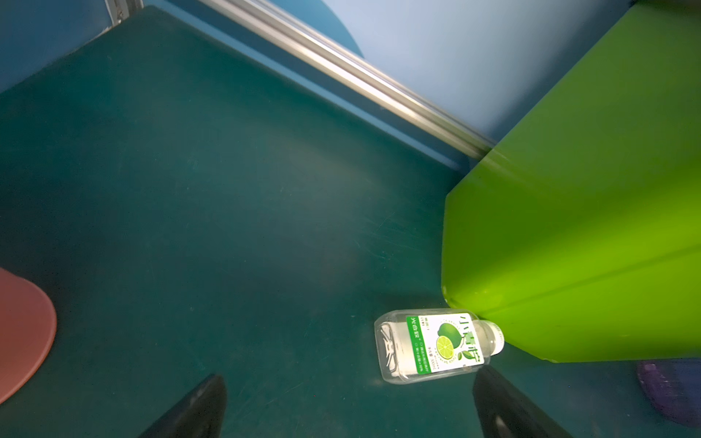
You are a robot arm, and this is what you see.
Operator: For my depth test, please say which of point (x=556, y=154) and point (x=61, y=214) is the farther object.
Robot: Point (x=556, y=154), by depth.
Operator: So is point (x=414, y=408) further from the camera than 20 centimetres, would you say? True or false?
Robot: True.
Operator: Point (x=556, y=154) and point (x=163, y=346): distance?
Robot: Just about 40.1 centimetres.
Operator: camera to point (x=217, y=125) distance pls
Robot: Around 30.6 centimetres.
Operator: need distance point (x=217, y=125) to point (x=617, y=54)
Robot: Looks like 42.7 centimetres.
Operator: How far are point (x=172, y=101) and point (x=61, y=214) from each other?
Robot: Around 16.3 centimetres, point to point.
Operator: Give me the depth of point (x=617, y=54).
Robot: 23.4 centimetres.
Operator: Is it more than 40 centimetres from the camera to point (x=172, y=101)? True or false?
Robot: False.
